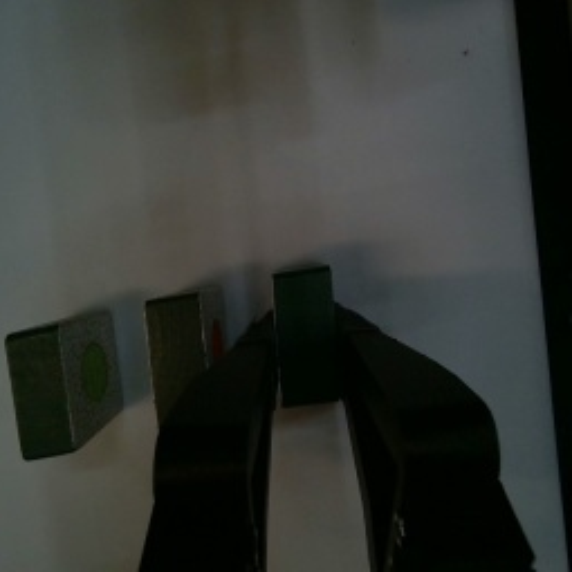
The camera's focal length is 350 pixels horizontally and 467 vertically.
- Identify whichever of pixel x=519, y=211 and pixel x=312, y=312 lies farther from the camera.
- Pixel x=519, y=211
- Report the depth value at pixel x=178, y=283. Measure in inches.
- 6 inches
- Between pixel x=519, y=211 and pixel x=431, y=113, what's the distance? Measure in inches.
- 2 inches
- What's the depth to pixel x=440, y=90? Measure in inches.
- 6 inches
- distance camera pixel x=431, y=113
Measure in inches.
- 6 inches
